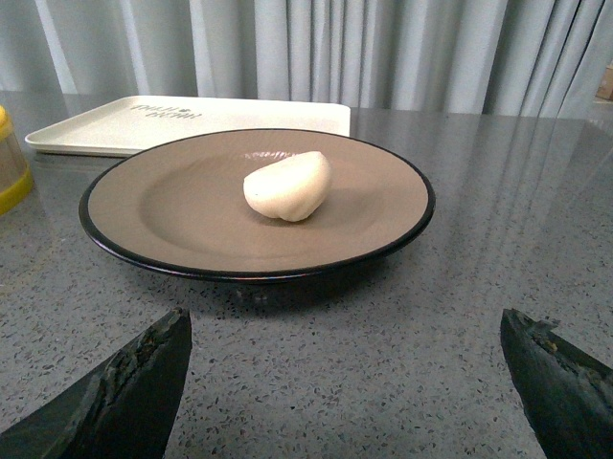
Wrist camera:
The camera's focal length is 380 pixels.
How far to the left or right of where the gripper is pointing is the bun?
Answer:
19 mm to the left, approximately.
How far should I advance the hand so its fingertips are level with the bun?
Answer:
Approximately 139 mm.
